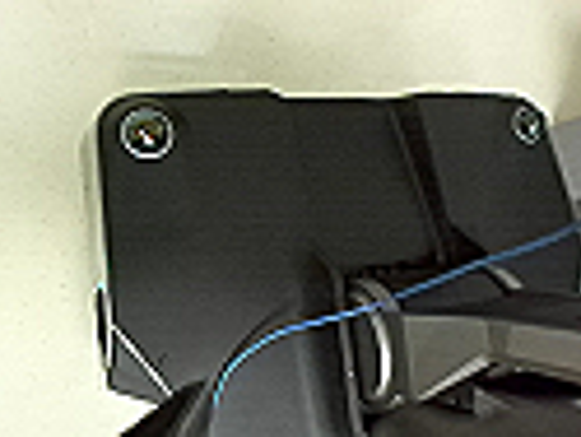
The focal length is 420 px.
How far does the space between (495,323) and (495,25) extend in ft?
3.196

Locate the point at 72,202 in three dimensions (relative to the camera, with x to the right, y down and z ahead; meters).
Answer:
(-0.353, -0.026, 0.663)

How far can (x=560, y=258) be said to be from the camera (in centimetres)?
60.7

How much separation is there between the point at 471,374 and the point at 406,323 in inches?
2.45

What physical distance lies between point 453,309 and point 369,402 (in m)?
0.123

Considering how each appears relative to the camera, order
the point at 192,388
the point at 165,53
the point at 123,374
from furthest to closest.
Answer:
the point at 165,53, the point at 123,374, the point at 192,388

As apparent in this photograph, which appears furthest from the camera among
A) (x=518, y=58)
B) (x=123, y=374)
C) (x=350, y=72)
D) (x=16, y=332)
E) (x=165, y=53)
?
(x=518, y=58)

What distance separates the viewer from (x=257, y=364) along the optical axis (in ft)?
1.373

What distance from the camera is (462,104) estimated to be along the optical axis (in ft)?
1.992

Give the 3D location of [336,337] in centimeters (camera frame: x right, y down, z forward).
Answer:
(4.6, 11.8, 42.2)

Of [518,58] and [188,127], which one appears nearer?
[188,127]

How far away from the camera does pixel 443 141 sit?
0.579 meters

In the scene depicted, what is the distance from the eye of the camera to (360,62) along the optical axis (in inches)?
35.49

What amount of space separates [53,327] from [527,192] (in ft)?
2.386

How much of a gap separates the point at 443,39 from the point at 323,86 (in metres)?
0.344

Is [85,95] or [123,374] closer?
[123,374]

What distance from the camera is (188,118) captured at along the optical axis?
18.20 inches

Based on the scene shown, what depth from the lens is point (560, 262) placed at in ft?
1.988

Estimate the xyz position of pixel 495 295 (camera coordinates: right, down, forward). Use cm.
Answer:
(20.3, 7.7, 43.0)

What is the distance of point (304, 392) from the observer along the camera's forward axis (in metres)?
0.420

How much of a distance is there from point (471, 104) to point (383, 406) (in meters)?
0.436

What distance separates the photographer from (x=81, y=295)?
0.648 meters

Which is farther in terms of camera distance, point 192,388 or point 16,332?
point 16,332
